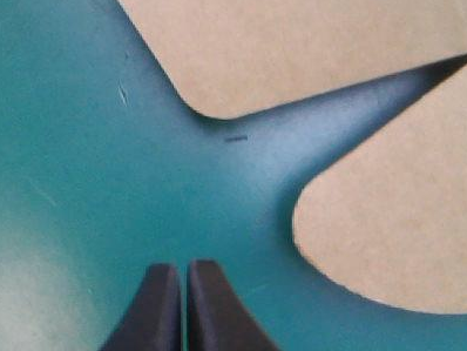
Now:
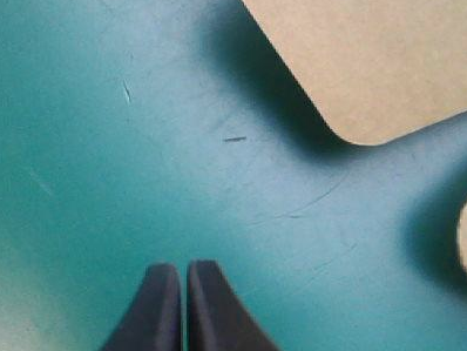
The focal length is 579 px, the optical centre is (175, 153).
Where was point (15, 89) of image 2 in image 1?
[12, 99]
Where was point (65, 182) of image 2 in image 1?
[69, 194]
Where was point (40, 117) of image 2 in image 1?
[39, 128]
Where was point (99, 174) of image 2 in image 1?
[103, 184]
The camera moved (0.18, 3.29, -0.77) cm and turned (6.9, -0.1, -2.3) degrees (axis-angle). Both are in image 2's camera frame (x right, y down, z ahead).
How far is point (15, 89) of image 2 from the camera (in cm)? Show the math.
In image 1: (12, 99)
Lens distortion: small
Without the rotation = (12, 99) rotated by (-6.9, 0.1, 2.3) degrees = (15, 162)
Parallax in y = 162 - 89 = 73 px
Pixels from centre = 162 - 153 = 9 px
Depth = (focal length · move down - pixels from centre · move ahead) / parallax = (579 · 3.29 - 9 · (-0.77)) / 73 = (1904.91 - (-6.93)) / 73 = 1911.84 / 73 = 26.2 cm
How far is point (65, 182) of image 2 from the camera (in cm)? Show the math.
In image 1: (69, 194)
Lens distortion: small
Without the rotation = (69, 194) rotated by (-6.9, 0.1, 2.3) degrees = (65, 261)
Parallax in y = 261 - 182 = 79 px
Pixels from centre = 261 - 153 = 108 px
Depth = (focal length · move down - pixels from centre · move ahead) / parallax = (579 · 3.29 - 108 · (-0.77)) / 79 = (1904.91 - (-83.16)) / 79 = 1988.07 / 79 = 25.2 cm
